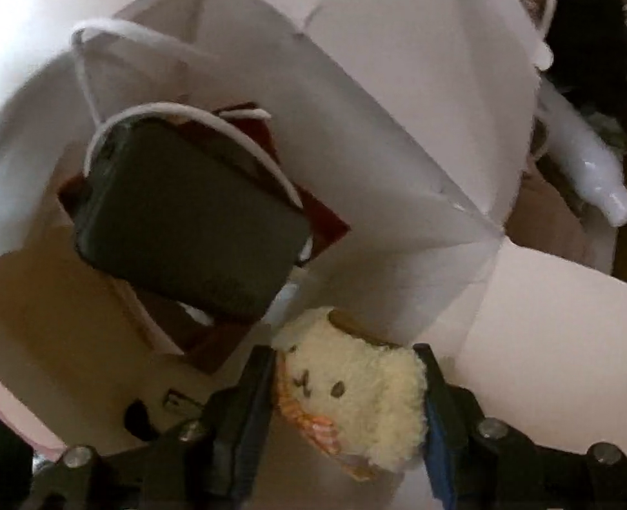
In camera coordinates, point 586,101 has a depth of 13.2 inches.
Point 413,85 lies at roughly 4.9 inches from the camera.
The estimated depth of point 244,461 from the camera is 3.0 inches.
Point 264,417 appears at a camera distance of 3.9 inches.
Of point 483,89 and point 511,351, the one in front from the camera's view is point 511,351.
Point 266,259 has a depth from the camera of 4.7 inches.
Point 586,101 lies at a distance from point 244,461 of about 18.1 inches.
